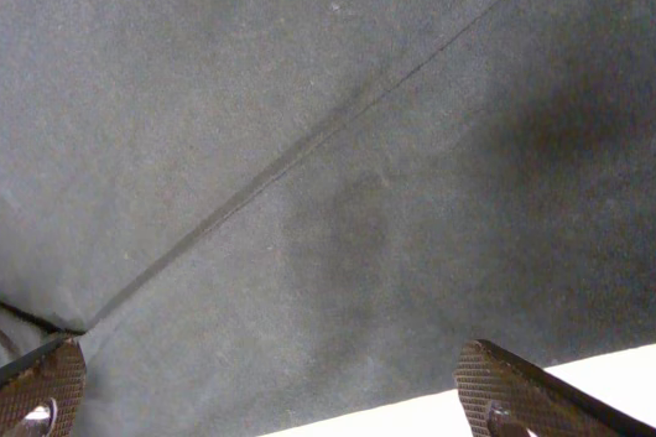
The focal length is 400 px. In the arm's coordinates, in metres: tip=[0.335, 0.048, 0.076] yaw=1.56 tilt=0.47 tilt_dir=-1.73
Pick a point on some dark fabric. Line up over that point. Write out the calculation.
Dark fabric: at (300, 188)
Spot straight below the gripper: (364, 231)
Error right in the image ≈ -0.029 m
Error up in the image ≈ 0.014 m
Image right, in the arm's axes = (cos(yaw), sin(yaw)) = (cos(1.56), sin(1.56)) = (0.011, 1.000)
Image up, in the arm's axes = (-sin(yaw), cos(yaw)) = (-1.000, 0.011)
Move = error right × image right + error up × image up = -0.029 × (0.011, 1.000) + 0.014 × (-1.000, 0.011) = (-0.014, -0.029) m
Target = tip + move = (0.335, 0.048) + (-0.014, -0.029) = (0.321, 0.019) m
Length of the move = √((-0.014)² + (-0.029)²) = 0.032 m
Already lined up (within 0.02 m)? 0.032 ≥ 0.02, so no
